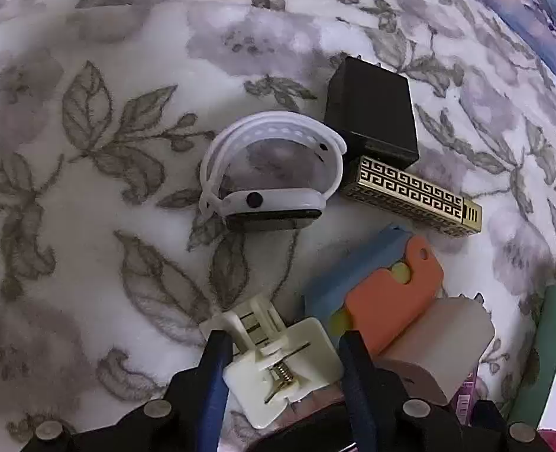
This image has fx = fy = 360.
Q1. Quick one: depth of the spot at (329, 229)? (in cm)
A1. The depth is 16.4 cm.

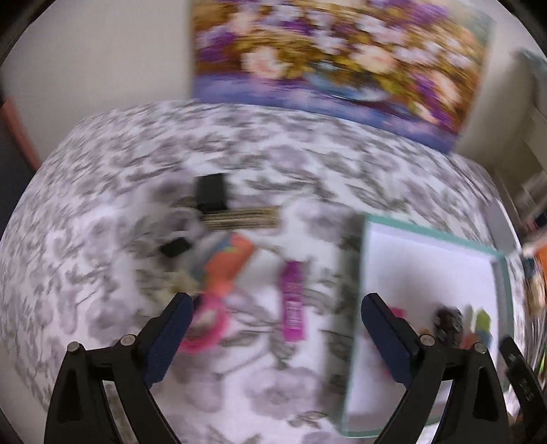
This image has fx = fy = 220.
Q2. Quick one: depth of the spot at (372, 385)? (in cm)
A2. The depth is 14.6 cm.

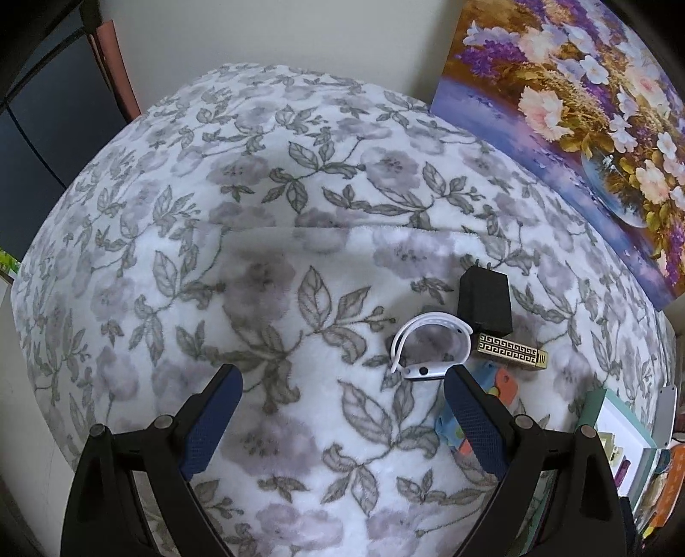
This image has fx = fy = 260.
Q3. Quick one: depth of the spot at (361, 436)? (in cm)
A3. The depth is 16.3 cm.

